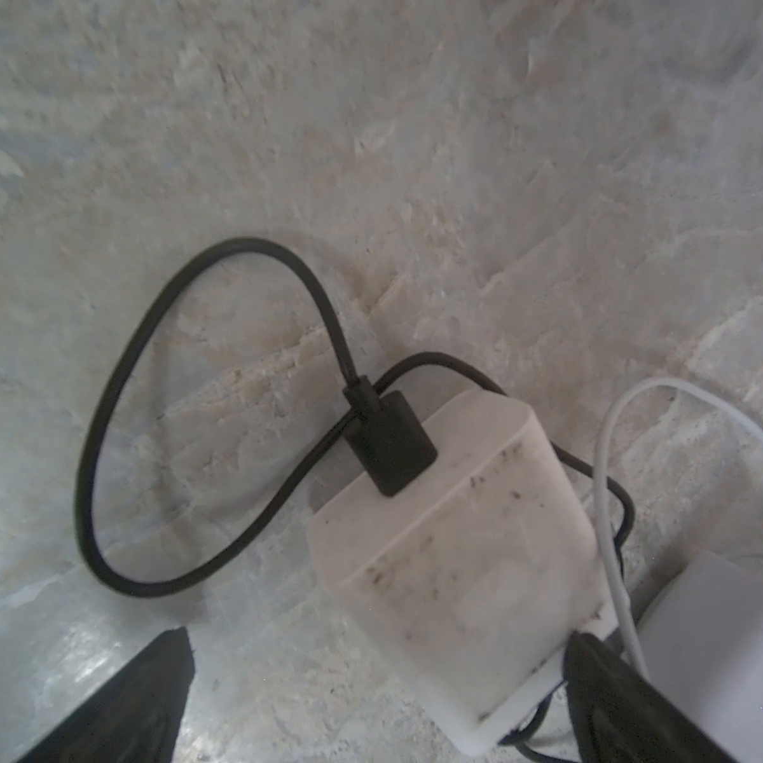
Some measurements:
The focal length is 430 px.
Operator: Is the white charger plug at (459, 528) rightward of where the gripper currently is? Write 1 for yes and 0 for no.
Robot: 1
